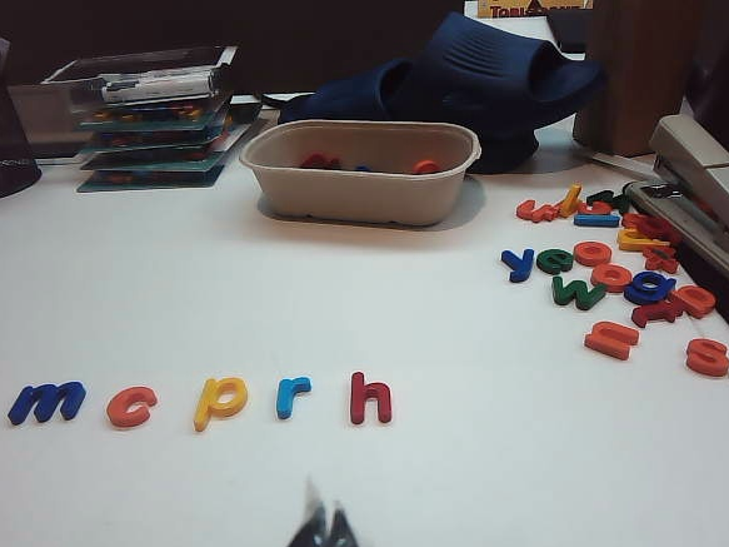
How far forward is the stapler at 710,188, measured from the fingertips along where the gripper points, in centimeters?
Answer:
29.8 cm more.
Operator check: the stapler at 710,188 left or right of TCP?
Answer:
Looks like right.
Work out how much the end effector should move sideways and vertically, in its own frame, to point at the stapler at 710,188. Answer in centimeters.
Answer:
You'd move 21.9 cm right and 5.2 cm down.
